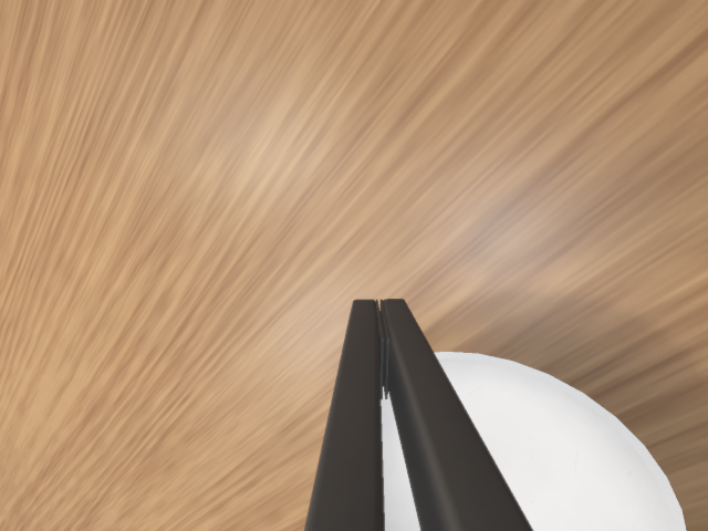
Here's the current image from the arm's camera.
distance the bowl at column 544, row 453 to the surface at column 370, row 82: 20.0 cm.
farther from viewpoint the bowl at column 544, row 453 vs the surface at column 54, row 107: The surface at column 54, row 107.
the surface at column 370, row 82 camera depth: 16.9 cm.
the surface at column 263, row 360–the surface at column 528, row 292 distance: 16.7 cm.
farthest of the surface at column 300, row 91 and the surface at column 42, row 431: The surface at column 42, row 431.
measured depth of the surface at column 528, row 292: 16.0 cm.
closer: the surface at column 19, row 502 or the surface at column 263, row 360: The surface at column 263, row 360.
